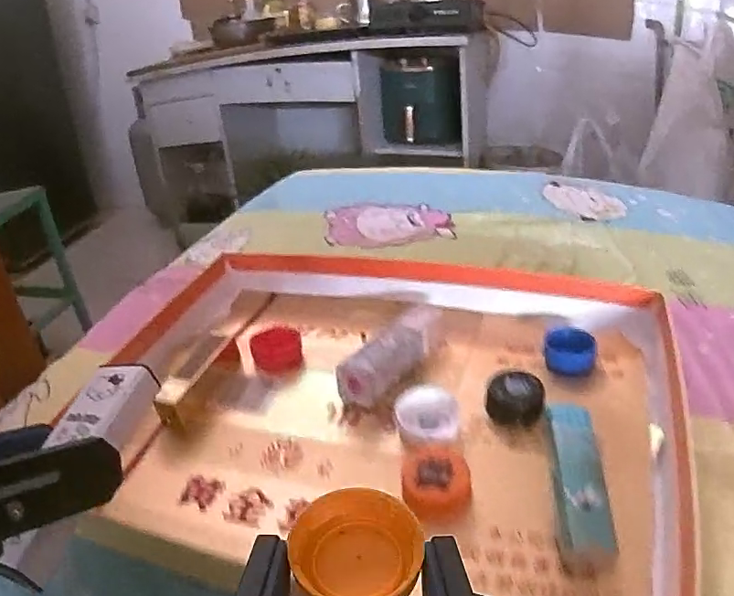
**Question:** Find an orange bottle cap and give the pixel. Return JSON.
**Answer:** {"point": [357, 555]}

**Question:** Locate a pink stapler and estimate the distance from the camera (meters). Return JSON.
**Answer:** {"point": null, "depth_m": null}

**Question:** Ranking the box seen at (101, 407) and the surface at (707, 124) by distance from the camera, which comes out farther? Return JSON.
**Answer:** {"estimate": "surface at (707, 124)"}

